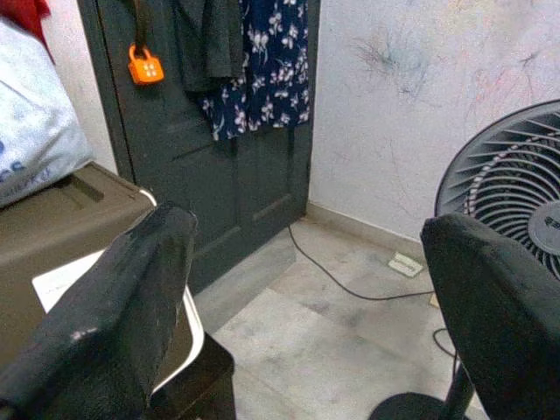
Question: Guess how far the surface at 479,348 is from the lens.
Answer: 7.5cm

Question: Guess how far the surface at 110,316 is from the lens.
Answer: 5.8cm

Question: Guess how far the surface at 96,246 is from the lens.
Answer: 31.6cm

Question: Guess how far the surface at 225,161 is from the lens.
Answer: 107.7cm

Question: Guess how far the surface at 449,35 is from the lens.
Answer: 102.0cm

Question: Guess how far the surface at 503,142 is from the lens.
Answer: 38.8cm

